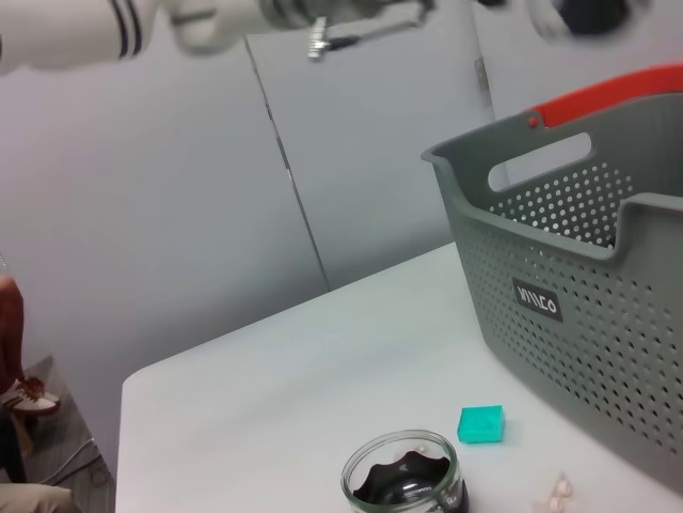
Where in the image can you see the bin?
(576, 322)
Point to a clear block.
There isn't a clear block in this view.
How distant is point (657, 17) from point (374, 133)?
Somewhere around 40.5 cm.
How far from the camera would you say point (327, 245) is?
I'd say 96.2 cm.
